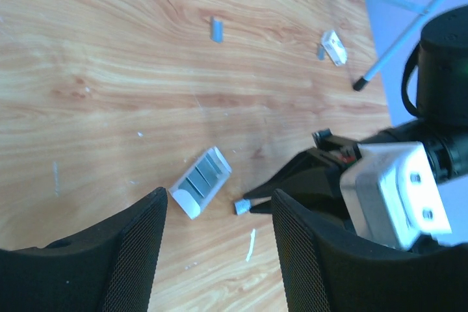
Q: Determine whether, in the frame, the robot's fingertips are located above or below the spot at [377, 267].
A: above
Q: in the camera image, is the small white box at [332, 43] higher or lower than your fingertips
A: higher
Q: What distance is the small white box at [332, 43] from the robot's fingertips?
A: around 17.1 inches
